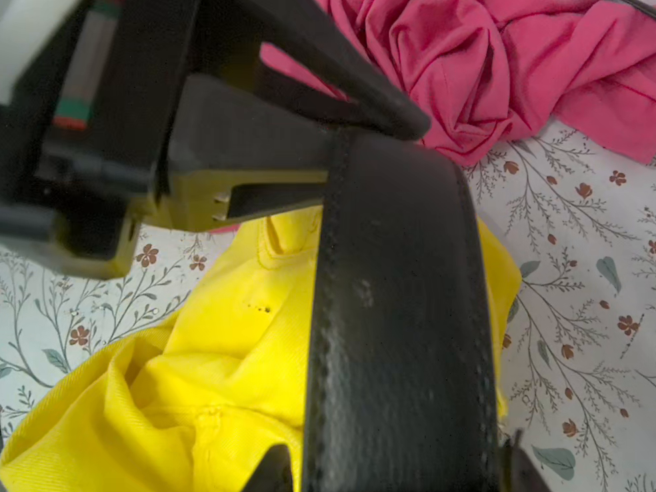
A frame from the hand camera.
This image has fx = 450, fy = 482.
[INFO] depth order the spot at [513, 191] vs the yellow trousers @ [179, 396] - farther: The spot at [513, 191].
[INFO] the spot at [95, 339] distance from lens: 411 mm.
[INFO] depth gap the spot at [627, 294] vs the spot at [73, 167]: 272 mm.
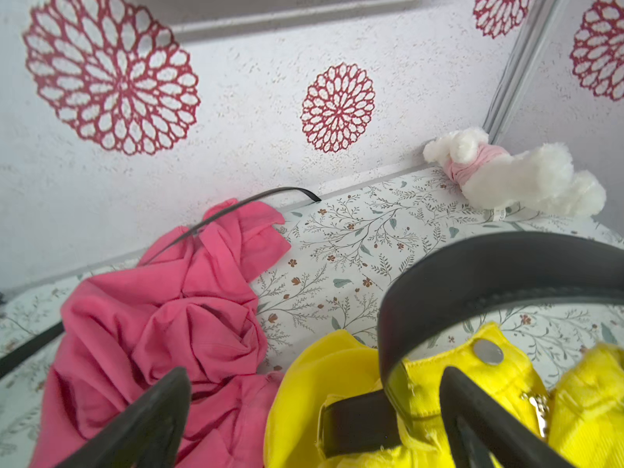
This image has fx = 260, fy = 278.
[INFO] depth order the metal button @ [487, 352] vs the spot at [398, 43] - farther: The spot at [398, 43].
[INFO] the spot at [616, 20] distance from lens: 435 mm.
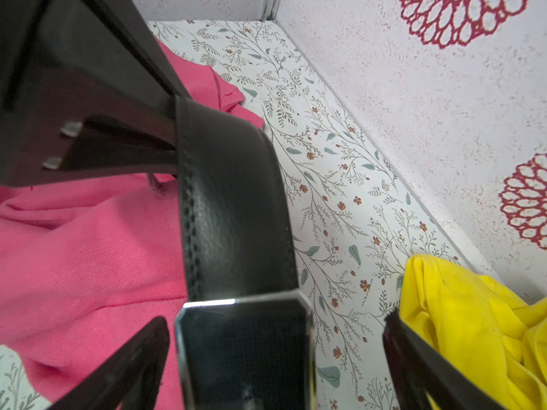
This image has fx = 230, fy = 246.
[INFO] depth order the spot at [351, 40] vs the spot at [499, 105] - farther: The spot at [351, 40].
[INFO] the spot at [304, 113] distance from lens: 489 mm.
